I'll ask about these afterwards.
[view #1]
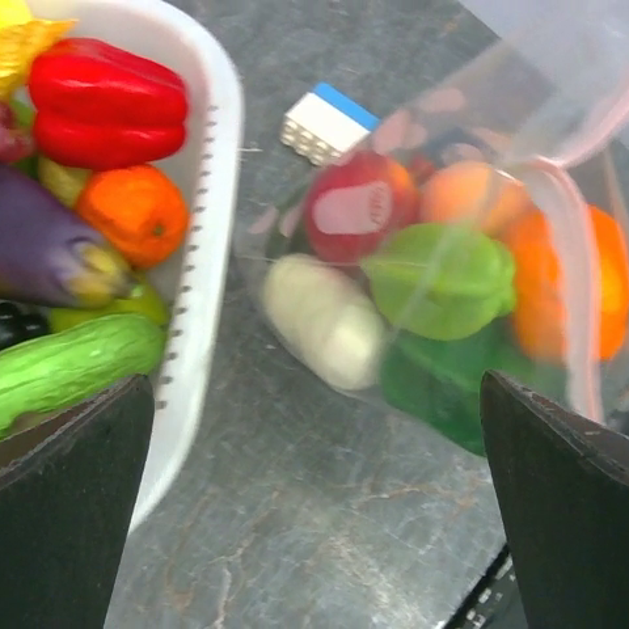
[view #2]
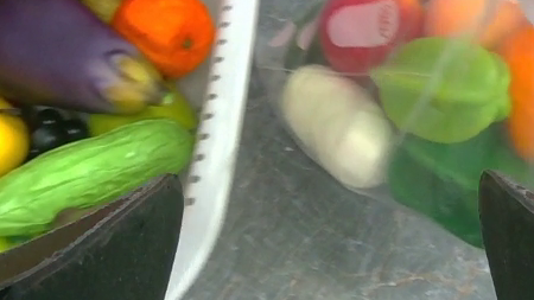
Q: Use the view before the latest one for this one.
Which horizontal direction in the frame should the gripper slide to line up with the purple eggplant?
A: left
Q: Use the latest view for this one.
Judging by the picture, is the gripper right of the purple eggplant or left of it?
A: right
